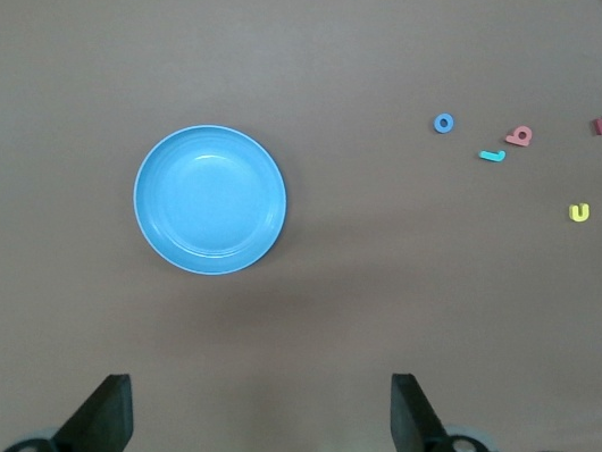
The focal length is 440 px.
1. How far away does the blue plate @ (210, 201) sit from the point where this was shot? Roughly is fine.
approx. 0.59 meters
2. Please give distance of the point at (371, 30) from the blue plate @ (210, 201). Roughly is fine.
approx. 0.30 meters
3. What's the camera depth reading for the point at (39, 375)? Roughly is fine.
approx. 0.63 meters
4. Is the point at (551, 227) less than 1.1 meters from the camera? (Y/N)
Y
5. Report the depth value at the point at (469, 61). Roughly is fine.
approx. 0.57 meters
